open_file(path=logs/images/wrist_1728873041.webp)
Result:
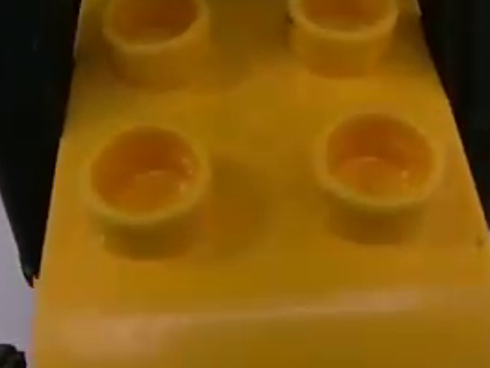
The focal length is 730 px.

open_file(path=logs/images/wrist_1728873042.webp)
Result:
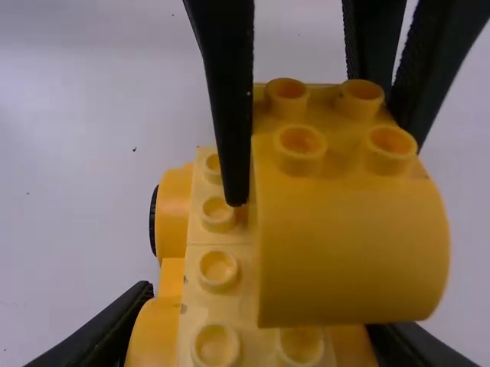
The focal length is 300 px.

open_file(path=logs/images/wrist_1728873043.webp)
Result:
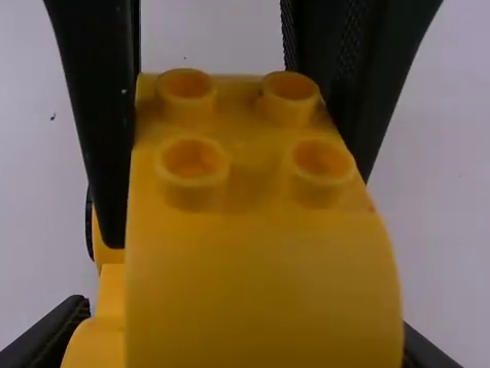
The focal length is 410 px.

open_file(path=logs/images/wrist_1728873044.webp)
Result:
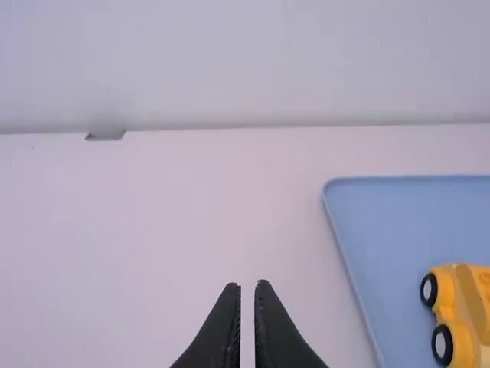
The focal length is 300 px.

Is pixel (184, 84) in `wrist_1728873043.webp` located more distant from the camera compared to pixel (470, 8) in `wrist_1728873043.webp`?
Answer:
no
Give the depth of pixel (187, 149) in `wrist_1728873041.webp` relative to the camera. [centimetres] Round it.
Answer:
6 centimeters
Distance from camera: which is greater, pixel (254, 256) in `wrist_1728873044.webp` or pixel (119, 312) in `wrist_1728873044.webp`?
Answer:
pixel (254, 256) in `wrist_1728873044.webp`
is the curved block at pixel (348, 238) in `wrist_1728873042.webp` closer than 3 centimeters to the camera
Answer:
no
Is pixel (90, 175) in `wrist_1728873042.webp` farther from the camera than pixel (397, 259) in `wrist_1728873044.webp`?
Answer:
no
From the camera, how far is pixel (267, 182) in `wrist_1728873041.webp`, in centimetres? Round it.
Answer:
6 centimeters
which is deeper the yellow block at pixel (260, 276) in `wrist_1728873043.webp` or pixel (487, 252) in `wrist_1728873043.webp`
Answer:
pixel (487, 252) in `wrist_1728873043.webp`
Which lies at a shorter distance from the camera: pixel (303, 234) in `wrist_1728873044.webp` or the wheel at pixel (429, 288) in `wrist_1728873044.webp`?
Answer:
the wheel at pixel (429, 288) in `wrist_1728873044.webp`
